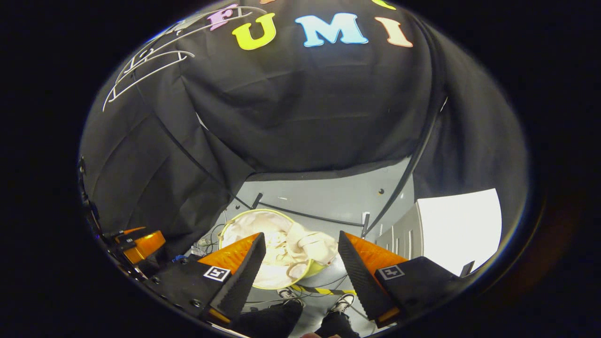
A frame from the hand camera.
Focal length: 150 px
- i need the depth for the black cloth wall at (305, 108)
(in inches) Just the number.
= 32.1
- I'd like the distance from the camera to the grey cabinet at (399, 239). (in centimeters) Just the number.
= 41.2
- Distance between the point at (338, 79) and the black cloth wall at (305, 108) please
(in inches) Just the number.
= 11.1
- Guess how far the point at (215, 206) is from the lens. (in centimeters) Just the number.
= 112.7
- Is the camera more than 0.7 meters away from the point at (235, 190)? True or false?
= True
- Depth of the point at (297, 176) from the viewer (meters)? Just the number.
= 1.229
